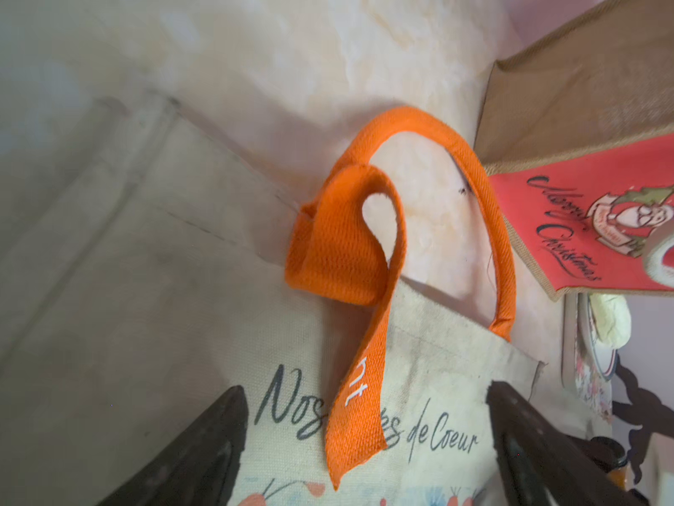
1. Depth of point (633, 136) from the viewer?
Approx. 165 mm.
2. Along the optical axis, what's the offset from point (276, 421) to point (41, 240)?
Approx. -22 mm.
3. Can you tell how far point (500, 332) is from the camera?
Approx. 220 mm.
